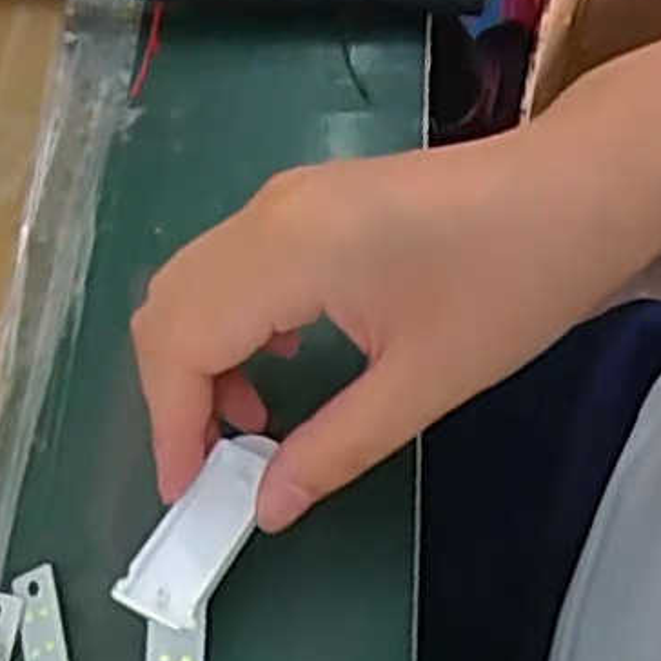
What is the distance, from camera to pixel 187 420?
10.95 inches

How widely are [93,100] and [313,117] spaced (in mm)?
79

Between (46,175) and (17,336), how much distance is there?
6.2cm

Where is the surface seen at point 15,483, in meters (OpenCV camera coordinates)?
(-0.097, 0.047, 0.342)

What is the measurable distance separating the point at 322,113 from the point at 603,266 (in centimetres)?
16.2

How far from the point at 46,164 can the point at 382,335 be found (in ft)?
0.570

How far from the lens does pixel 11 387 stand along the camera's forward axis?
356 millimetres

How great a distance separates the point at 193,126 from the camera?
1.327ft

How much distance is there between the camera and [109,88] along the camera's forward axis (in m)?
0.405

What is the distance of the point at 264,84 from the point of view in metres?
0.410

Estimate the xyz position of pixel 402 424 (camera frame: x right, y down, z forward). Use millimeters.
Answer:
(17, 23, 279)

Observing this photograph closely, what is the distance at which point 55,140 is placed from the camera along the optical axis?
395 mm

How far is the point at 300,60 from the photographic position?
414 mm

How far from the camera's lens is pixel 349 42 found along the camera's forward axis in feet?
1.383

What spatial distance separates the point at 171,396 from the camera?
0.904 feet

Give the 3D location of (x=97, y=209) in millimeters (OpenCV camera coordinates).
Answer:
(-81, -42, 387)
